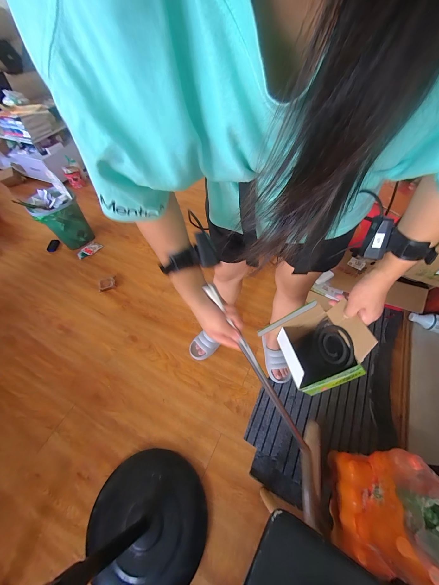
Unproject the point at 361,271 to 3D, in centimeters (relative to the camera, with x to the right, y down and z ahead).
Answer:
(60.1, -8.9, 93.6)

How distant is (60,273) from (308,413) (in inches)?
65.48

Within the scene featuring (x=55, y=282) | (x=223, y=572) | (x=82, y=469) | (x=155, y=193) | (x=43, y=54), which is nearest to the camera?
(x=43, y=54)

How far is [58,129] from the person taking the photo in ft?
6.409

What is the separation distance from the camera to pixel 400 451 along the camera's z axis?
1.895ft

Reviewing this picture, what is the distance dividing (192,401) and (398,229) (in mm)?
916

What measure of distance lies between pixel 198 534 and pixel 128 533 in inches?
9.36

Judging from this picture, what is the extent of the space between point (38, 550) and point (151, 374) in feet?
2.025

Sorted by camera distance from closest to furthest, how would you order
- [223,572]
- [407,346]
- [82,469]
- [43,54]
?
[43,54] < [223,572] < [82,469] < [407,346]

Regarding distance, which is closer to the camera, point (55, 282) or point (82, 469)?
point (82, 469)

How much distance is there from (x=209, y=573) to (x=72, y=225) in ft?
5.947

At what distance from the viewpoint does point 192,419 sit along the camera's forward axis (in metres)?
0.905

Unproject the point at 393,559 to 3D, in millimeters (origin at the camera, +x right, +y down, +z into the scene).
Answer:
(394, 604, 499)

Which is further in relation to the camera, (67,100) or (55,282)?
(55,282)

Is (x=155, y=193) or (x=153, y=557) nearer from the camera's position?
(x=155, y=193)

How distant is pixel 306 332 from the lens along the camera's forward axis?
573 millimetres

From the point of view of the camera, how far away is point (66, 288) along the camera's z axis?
1.398 m

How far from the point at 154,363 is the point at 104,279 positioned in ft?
2.194

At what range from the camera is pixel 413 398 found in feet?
3.070

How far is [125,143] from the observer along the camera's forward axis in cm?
21.1

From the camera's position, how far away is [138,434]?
898 millimetres

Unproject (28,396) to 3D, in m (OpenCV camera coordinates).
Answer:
(-0.910, 0.494, 1.051)

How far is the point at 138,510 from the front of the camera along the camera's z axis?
2.401 ft
